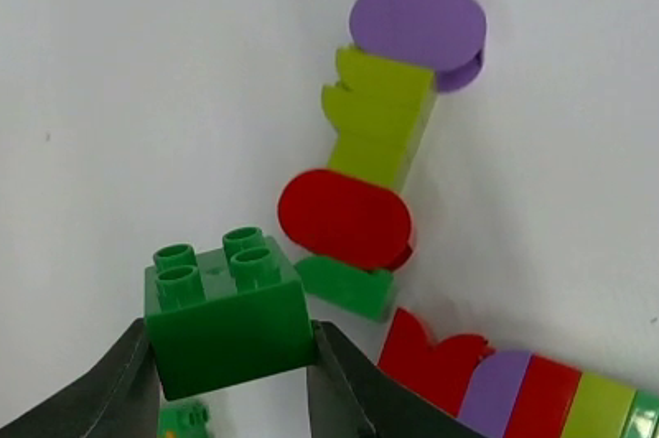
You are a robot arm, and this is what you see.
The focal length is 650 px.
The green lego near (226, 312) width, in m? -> 0.031
